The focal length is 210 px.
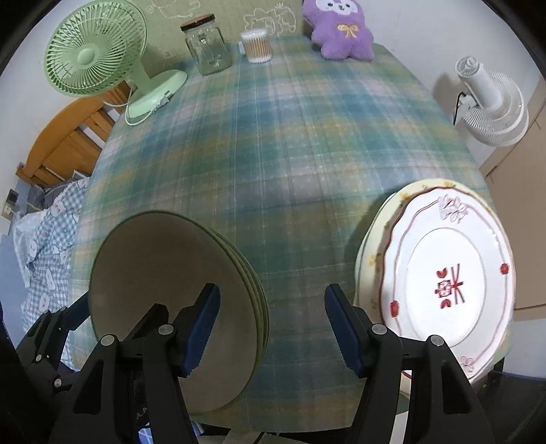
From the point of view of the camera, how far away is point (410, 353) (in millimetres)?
61

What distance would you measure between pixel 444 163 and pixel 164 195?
38.5 cm

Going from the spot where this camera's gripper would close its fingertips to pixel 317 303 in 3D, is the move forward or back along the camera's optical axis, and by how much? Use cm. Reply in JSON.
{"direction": "forward", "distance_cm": 5.4}

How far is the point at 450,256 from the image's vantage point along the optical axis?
0.480 feet

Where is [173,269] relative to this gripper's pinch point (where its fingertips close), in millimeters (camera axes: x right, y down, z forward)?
(-69, -12, 3)

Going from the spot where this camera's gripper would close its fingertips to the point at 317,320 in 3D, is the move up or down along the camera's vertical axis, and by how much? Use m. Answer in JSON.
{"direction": "down", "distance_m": 0.043}

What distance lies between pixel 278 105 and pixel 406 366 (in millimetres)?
328

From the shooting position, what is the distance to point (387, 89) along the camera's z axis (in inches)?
10.28

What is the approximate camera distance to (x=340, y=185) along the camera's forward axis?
8.51 inches

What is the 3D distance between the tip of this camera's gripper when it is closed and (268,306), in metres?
0.07

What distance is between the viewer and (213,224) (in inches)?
8.86

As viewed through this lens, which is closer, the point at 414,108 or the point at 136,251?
the point at 136,251

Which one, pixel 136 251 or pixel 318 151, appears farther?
pixel 318 151

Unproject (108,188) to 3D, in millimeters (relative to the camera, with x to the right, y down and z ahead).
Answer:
(-291, -80, 285)

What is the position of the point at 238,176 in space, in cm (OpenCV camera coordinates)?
(-4.0, -6.7, 24.0)

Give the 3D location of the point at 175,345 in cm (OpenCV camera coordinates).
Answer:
(-3.7, 4.3, 6.7)

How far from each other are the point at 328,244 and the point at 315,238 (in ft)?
0.05

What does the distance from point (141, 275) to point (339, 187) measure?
0.668 ft

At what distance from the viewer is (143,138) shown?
308 mm

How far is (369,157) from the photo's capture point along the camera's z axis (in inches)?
8.74

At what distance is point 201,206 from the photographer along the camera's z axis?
236 millimetres

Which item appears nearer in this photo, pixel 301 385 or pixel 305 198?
pixel 301 385

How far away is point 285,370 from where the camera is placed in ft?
0.55

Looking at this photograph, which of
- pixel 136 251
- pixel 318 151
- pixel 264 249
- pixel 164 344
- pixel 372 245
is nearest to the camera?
pixel 164 344

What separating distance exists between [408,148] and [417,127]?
0.06 metres

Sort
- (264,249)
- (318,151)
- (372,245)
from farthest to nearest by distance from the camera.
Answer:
(318,151), (264,249), (372,245)

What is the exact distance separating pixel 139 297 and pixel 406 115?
39.7cm
